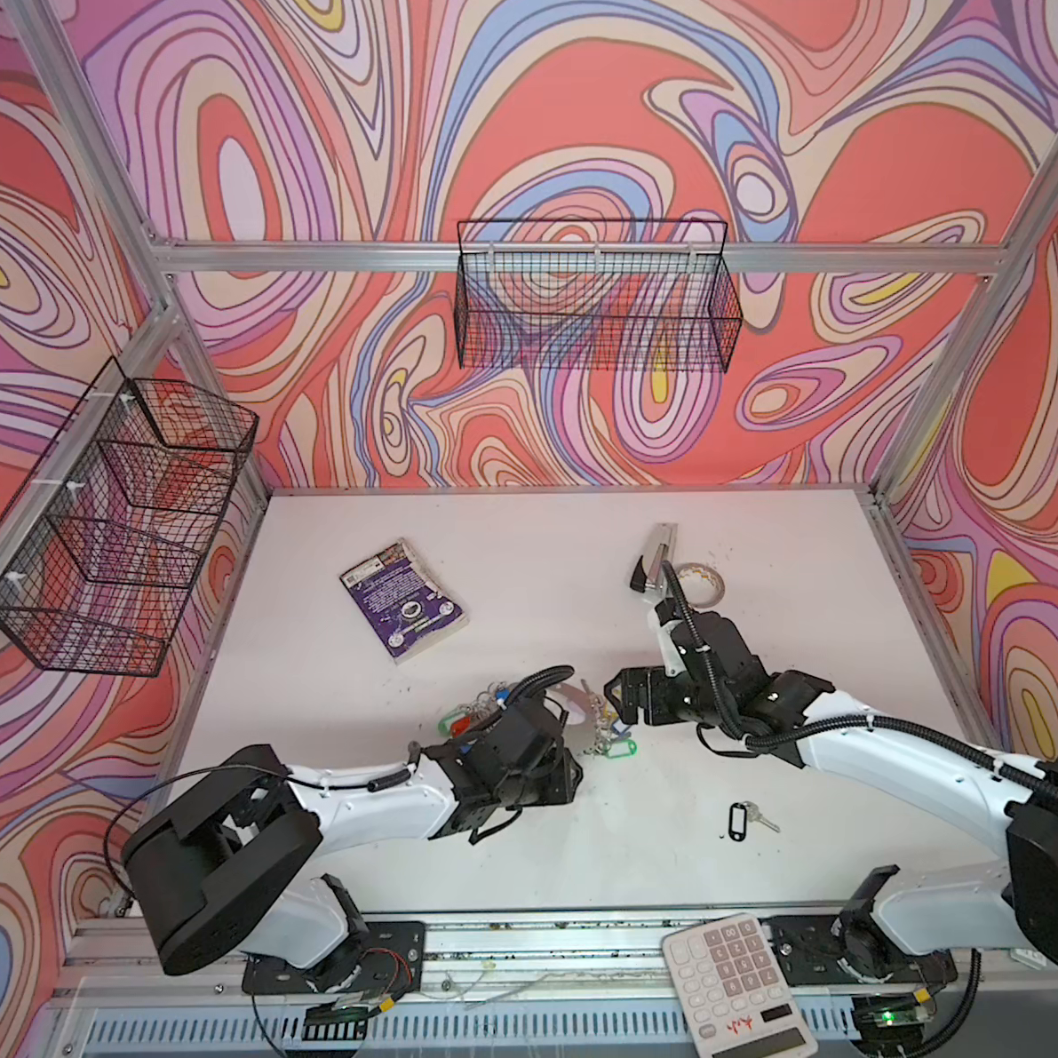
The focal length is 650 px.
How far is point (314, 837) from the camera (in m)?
0.443
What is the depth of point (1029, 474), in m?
0.911
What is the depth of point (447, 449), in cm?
121.4
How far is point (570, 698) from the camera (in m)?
0.960
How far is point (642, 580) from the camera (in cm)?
108.2
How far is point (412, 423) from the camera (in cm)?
117.0
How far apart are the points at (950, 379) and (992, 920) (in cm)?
87.3
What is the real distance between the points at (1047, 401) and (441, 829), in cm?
93.8
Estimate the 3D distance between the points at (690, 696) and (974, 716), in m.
0.577
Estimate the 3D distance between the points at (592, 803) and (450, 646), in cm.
31.9
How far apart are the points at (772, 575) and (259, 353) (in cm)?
92.9
